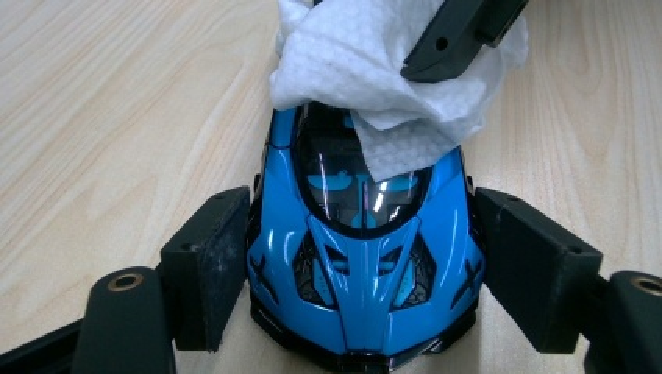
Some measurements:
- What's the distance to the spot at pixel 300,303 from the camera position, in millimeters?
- Approximately 76 mm.
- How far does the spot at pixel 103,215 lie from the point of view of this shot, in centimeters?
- Approximately 12.3 cm.
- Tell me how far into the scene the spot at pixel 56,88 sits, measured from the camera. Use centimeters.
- Approximately 15.8 cm.
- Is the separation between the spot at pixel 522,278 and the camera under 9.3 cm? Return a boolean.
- True
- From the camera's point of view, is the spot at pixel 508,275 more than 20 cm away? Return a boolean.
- False
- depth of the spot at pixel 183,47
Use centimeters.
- Approximately 17.2 cm.
